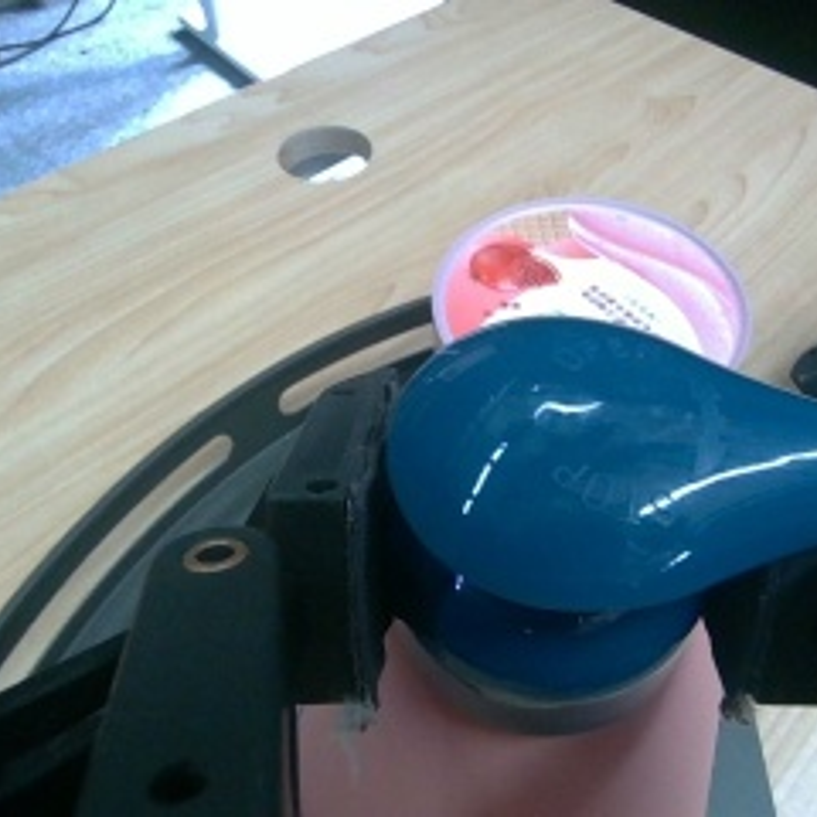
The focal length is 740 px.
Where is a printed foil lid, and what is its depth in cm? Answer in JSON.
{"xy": [597, 280], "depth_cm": 23.0}
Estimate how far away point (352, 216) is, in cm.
36.1
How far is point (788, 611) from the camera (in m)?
0.08
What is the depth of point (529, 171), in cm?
38.4
